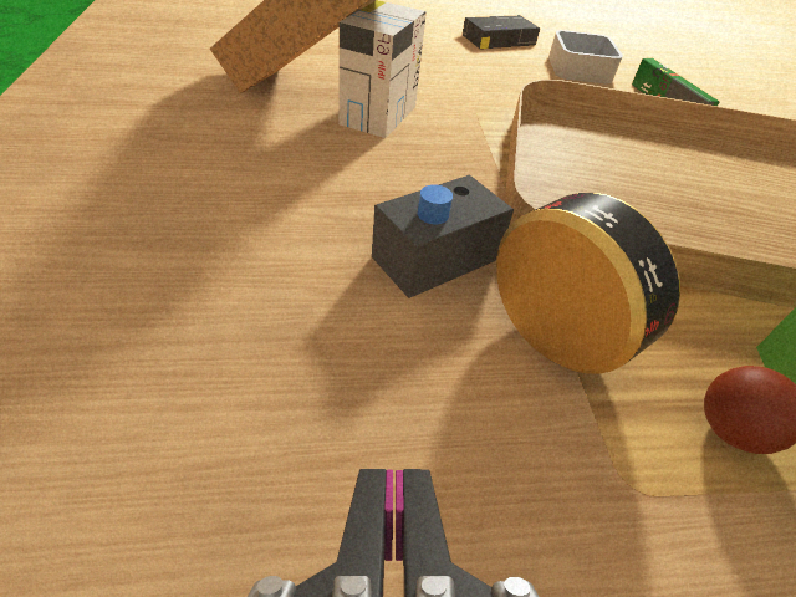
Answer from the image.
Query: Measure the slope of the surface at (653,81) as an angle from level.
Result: 90°
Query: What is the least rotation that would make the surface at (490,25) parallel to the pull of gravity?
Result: 88°
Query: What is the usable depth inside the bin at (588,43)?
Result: 2.3cm
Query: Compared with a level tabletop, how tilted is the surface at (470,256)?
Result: 90°
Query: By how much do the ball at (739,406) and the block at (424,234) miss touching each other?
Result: 13.3cm
